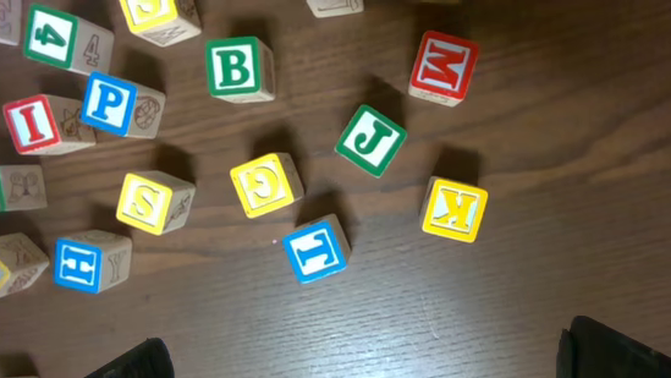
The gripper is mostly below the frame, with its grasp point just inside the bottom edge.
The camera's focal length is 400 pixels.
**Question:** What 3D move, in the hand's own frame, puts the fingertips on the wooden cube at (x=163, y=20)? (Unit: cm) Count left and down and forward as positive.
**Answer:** [+10.8, -8.1, +17.0]

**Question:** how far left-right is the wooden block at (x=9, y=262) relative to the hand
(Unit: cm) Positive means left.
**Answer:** +22.4

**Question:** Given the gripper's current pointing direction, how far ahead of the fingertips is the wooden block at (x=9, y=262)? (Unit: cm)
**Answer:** 14.4

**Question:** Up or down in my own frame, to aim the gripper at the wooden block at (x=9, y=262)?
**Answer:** down

